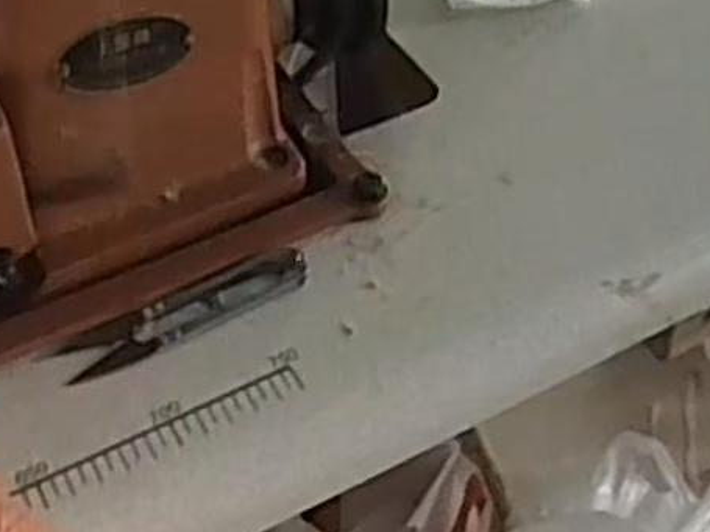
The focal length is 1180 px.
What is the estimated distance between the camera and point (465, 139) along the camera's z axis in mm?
541

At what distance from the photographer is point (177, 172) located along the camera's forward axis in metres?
0.485

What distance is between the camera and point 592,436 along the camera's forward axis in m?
1.231

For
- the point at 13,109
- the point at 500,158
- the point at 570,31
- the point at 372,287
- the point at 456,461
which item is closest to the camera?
the point at 13,109

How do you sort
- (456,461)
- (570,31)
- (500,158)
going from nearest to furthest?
(500,158), (570,31), (456,461)

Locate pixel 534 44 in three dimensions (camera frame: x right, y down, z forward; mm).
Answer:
(90, -111, 586)

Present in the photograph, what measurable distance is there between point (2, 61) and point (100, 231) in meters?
0.088

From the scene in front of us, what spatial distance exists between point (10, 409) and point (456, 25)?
0.295 meters

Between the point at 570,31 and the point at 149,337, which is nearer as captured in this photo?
the point at 149,337

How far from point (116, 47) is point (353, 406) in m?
0.161

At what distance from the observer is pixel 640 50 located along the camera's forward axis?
0.585m

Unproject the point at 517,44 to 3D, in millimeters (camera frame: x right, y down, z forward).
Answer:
(81, -111, 585)

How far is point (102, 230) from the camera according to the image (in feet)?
1.569

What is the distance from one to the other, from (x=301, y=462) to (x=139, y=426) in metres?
0.062

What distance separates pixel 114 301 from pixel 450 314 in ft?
0.439

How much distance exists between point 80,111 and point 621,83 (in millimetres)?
269

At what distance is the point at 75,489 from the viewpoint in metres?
0.421

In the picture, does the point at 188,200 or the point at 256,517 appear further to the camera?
the point at 188,200

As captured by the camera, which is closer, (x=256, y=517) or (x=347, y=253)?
(x=256, y=517)

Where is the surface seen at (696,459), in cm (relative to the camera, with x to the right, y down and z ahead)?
(35.8, 20.2, 126.6)

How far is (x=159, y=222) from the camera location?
48.6cm

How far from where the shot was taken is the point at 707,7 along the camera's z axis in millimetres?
599

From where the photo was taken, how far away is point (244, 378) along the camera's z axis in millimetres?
452
